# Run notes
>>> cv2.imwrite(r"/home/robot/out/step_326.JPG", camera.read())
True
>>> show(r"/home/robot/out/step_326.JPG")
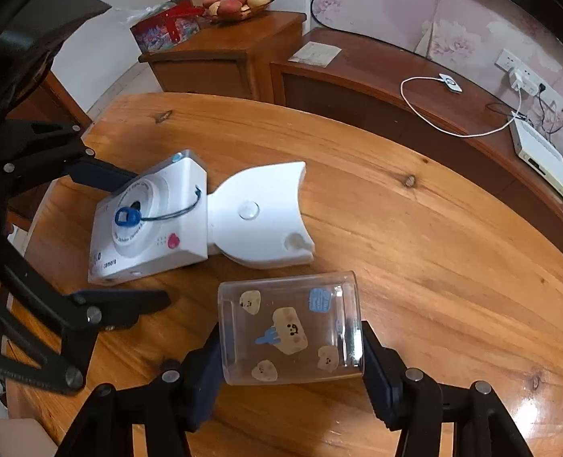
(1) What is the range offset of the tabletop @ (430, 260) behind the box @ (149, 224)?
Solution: about 2.1 centimetres
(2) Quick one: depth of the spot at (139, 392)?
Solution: about 6.1 centimetres
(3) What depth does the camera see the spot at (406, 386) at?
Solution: about 6.1 centimetres
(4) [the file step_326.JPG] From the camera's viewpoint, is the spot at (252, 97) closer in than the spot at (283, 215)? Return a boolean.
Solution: false
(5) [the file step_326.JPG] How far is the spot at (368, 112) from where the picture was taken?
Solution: about 69.0 centimetres
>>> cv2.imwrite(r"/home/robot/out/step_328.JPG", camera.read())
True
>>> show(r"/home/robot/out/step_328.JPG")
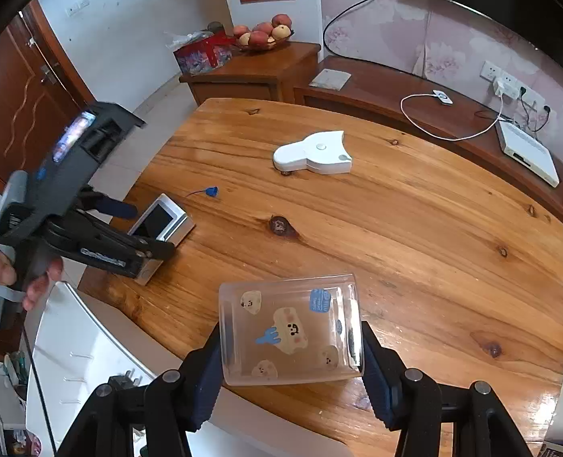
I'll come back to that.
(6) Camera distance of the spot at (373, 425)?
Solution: about 14.5 centimetres
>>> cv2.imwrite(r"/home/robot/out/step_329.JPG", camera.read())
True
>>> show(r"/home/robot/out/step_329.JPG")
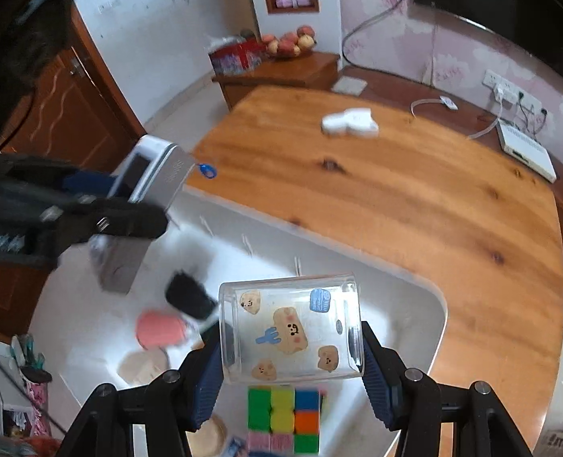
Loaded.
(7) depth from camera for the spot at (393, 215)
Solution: about 27.0 centimetres
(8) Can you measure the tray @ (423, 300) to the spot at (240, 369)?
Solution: about 13.6 centimetres
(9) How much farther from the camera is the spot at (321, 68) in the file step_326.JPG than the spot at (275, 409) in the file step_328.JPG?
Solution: 47.0 centimetres
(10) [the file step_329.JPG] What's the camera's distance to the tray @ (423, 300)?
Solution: about 15.3 centimetres
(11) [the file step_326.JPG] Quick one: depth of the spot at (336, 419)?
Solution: about 9.7 centimetres
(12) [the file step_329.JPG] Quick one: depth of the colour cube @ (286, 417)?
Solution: about 13.8 centimetres
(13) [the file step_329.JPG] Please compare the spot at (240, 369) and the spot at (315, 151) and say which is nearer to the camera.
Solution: the spot at (240, 369)
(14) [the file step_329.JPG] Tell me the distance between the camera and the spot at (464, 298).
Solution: about 20.6 centimetres
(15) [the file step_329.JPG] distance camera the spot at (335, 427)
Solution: about 16.5 centimetres
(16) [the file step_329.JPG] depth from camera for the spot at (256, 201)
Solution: about 30.9 centimetres
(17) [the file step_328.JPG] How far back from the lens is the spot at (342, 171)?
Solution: about 26.1 centimetres
